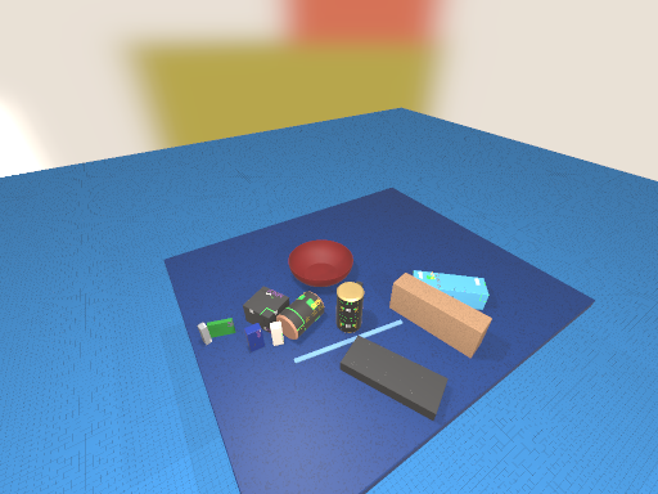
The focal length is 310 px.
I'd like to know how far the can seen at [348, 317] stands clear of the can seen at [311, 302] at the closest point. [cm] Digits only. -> 3.2
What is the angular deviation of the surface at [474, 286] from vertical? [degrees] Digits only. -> 89
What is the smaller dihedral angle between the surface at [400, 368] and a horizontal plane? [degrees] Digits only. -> 0
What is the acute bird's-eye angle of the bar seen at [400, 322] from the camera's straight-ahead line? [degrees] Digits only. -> 67
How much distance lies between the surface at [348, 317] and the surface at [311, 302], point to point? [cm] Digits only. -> 10.1
